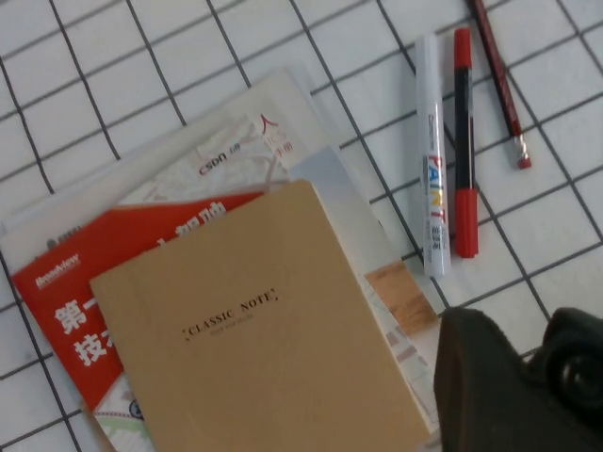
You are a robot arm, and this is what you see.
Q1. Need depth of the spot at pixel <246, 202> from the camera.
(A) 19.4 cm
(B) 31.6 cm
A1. (B)

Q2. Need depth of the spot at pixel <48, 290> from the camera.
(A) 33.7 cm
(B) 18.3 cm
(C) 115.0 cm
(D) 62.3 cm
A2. (A)

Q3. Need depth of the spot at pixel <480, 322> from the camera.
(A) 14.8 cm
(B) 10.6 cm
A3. (B)

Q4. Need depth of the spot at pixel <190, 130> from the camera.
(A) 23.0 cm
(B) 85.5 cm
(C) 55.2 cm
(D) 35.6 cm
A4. (D)

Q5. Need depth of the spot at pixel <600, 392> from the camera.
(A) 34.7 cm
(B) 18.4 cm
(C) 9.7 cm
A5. (C)

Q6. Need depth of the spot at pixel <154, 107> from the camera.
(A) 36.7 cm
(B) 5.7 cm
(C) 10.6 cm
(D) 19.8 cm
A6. (A)

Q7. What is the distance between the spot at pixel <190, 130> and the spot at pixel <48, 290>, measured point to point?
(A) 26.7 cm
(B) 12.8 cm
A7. (B)

